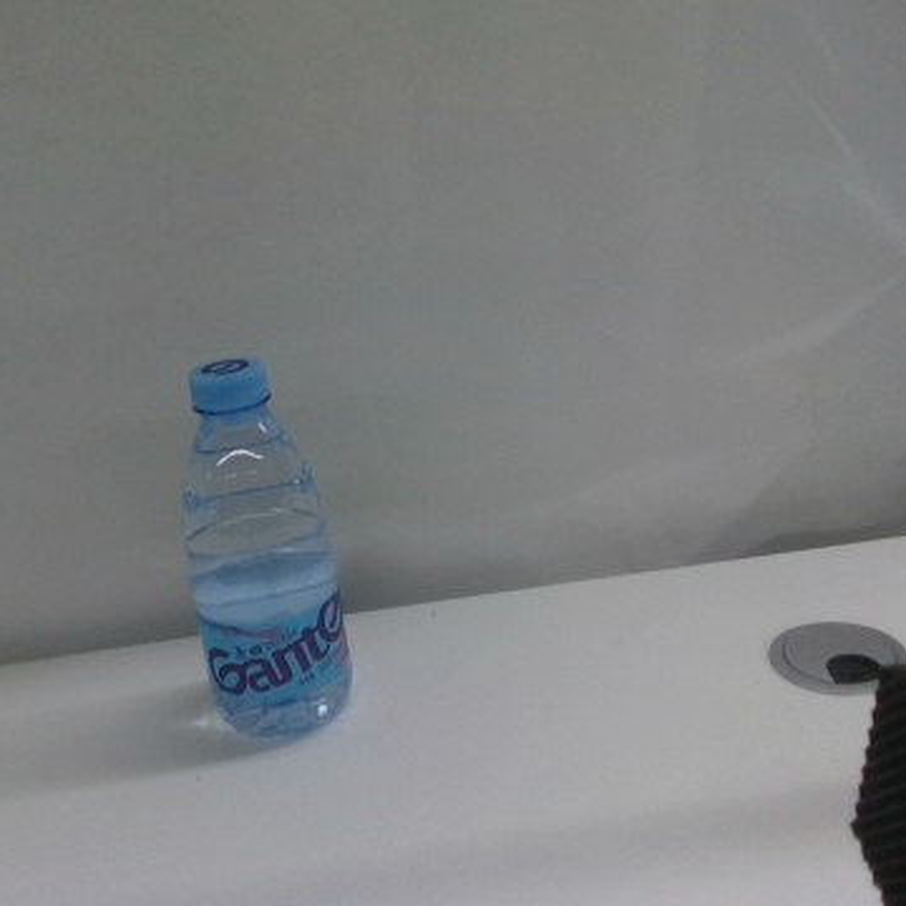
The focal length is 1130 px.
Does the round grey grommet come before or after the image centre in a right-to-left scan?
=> Before.
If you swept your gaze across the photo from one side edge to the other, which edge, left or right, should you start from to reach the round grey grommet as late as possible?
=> Left.
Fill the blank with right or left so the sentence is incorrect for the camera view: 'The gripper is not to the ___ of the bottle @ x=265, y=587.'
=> Right.
